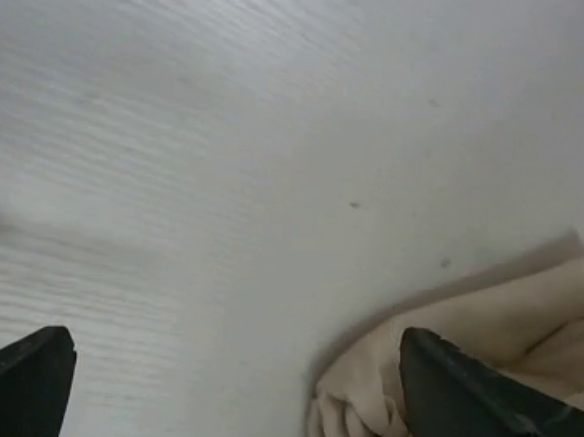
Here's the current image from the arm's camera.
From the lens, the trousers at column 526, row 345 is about 12 inches away.
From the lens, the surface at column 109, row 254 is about 7 inches away.
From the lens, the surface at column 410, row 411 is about 5 inches away.
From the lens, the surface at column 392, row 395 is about 11 inches away.
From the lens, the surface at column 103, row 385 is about 8 inches away.
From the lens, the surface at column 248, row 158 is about 8 inches away.
